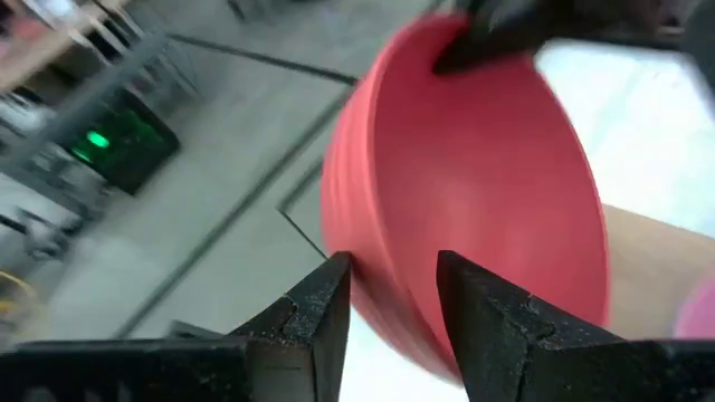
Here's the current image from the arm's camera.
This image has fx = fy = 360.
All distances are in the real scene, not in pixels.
Distance, point (x=473, y=175) to point (x=27, y=235)? Round it. Reply in plain English.
Answer:
A string stretched from point (x=473, y=175) to point (x=27, y=235) would measure 3.1 m.
Guess how far point (x=106, y=305) is from the lens. Round it. Reply in plain English.
Answer:
The depth at point (x=106, y=305) is 1.9 m.
Would point (x=27, y=235) be more than 1 m from the camera in this shot? Write 1 for yes and 0 for no.
Answer:
1
Which of the two, point (x=407, y=91) or point (x=150, y=72), is further from the camera? Reply in plain English.
Answer:
Of point (x=407, y=91) and point (x=150, y=72), the more distant from the viewpoint is point (x=150, y=72).
